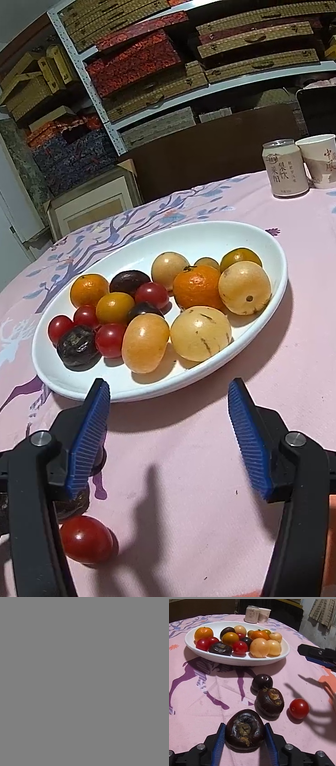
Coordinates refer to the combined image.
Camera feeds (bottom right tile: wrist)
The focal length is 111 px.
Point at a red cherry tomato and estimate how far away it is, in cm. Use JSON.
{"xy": [299, 708], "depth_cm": 13.5}
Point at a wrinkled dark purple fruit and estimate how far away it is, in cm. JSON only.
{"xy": [245, 730], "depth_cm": 10.9}
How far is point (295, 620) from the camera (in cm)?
123.4
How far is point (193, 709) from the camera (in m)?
0.137
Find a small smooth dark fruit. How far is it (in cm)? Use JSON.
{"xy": [262, 682], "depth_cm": 15.5}
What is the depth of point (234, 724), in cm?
11.1
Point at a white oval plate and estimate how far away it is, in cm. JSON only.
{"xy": [239, 662], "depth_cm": 16.7}
